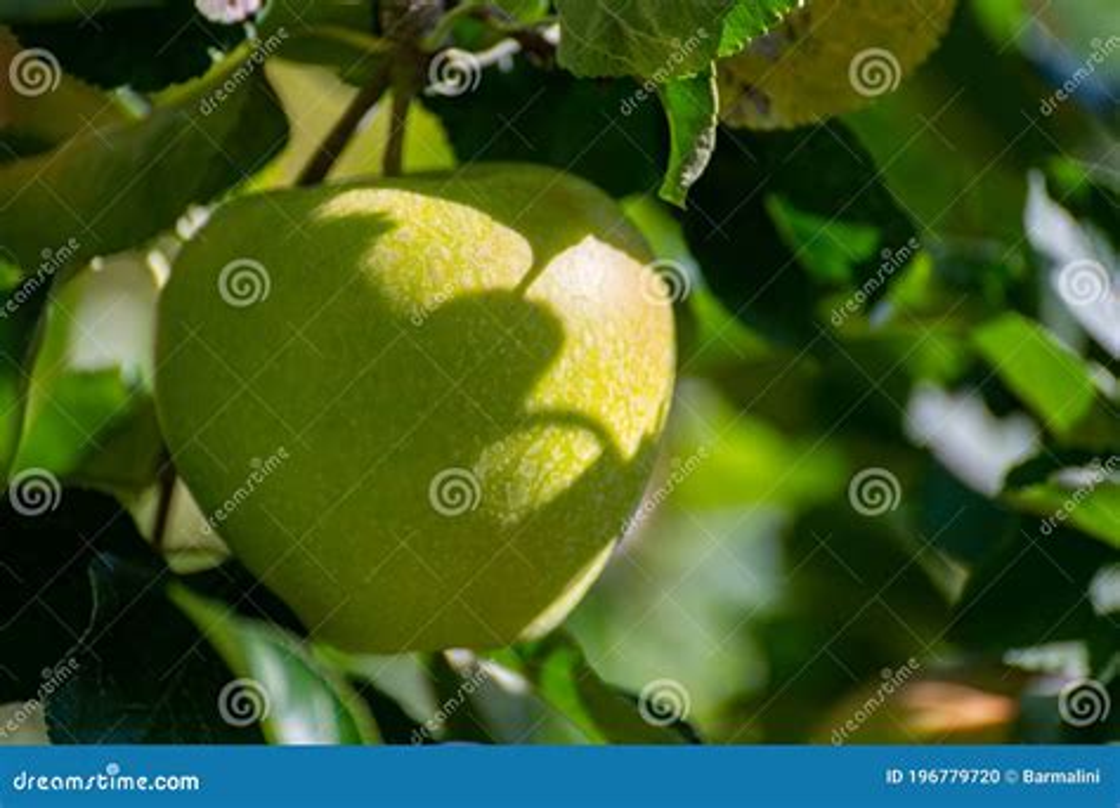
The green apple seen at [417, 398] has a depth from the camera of 463 millimeters.
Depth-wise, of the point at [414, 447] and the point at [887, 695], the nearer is the point at [414, 447].
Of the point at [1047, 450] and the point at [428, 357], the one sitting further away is the point at [1047, 450].
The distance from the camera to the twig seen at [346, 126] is 505 millimeters.
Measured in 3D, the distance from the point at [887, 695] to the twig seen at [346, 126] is 169 millimeters.
